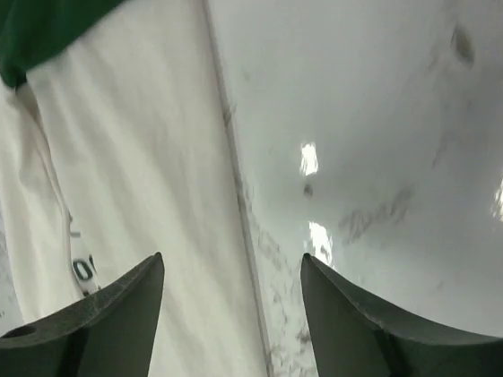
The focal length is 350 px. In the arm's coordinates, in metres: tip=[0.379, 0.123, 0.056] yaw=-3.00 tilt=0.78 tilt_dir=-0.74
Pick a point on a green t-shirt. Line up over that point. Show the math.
Green t-shirt: pixel (40, 27)
Where the gripper would land: (276, 234)
Error right in the image: about -0.145 m
Error up in the image: about 0.112 m
Image right, in the arm's axes = (cos(yaw), sin(yaw)) = (cos(-3.00), sin(-3.00)) = (-0.990, -0.141)
Image up, in the arm's axes = (-sin(yaw), cos(yaw)) = (0.141, -0.990)
Move = error right * image right + error up * image up = -0.145 * (-0.990, -0.141) + 0.112 * (0.141, -0.990) = (0.159, -0.090) m
New position = tip + move = (0.379, 0.123) + (0.159, -0.090) = (0.538, 0.033) m
Length of the move = sqrt(0.159^2 + (-0.090)^2) = 0.183 m
Already lined up (within 0.02 m)? 0.183 >= 0.02, so no
